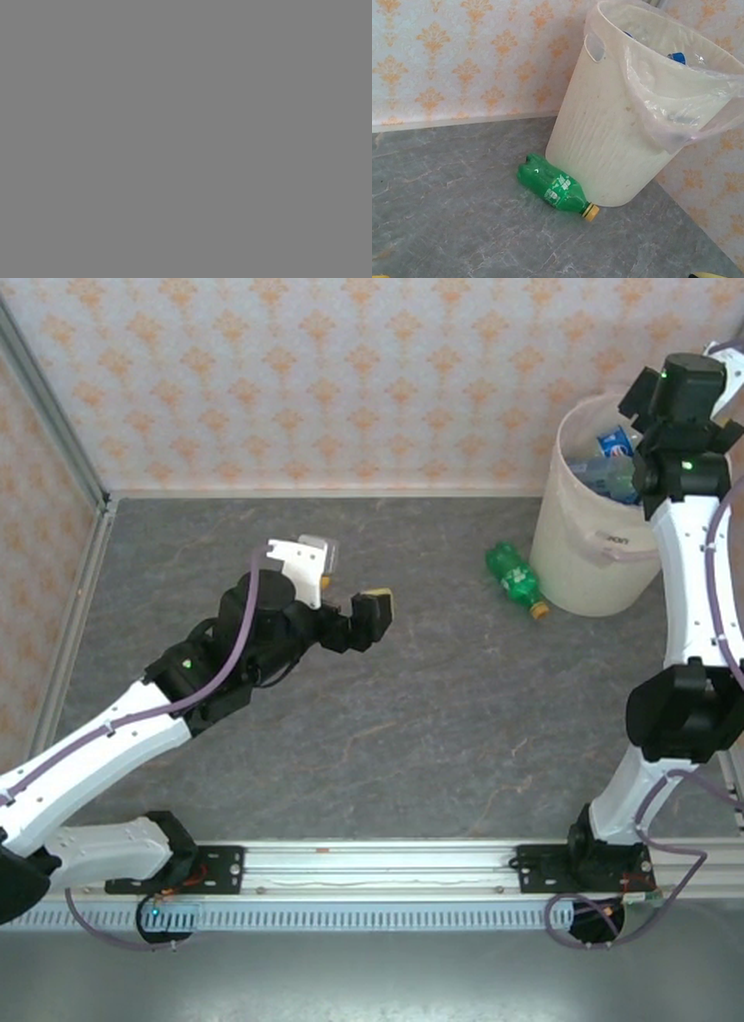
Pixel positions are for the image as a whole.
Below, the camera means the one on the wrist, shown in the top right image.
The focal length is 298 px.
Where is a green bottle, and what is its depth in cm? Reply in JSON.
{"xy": [552, 189], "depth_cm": 51.4}
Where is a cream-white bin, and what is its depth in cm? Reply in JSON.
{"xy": [597, 142], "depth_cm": 49.2}
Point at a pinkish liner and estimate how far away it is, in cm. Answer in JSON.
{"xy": [688, 104], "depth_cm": 39.1}
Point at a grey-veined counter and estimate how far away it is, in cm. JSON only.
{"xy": [447, 248], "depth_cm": 43.1}
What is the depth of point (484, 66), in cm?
61.3
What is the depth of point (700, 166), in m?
0.69
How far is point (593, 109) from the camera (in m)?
0.47
